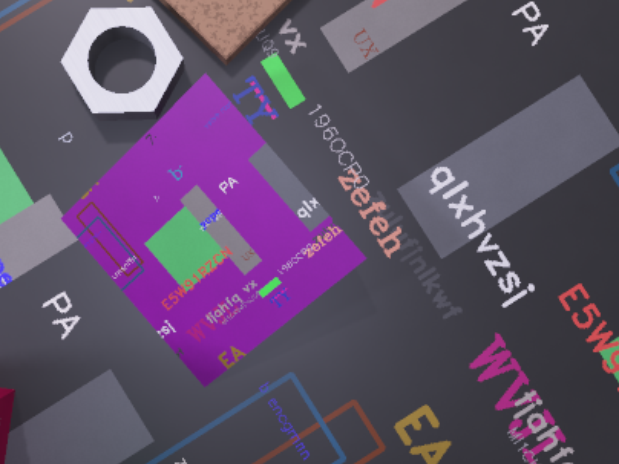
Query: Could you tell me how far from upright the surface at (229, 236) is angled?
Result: About 60°.
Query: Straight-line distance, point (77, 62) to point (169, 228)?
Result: About 69mm.
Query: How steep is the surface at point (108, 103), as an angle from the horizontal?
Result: About 0°.
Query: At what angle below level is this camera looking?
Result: About 85°.
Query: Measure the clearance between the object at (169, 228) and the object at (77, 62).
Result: About 5mm.
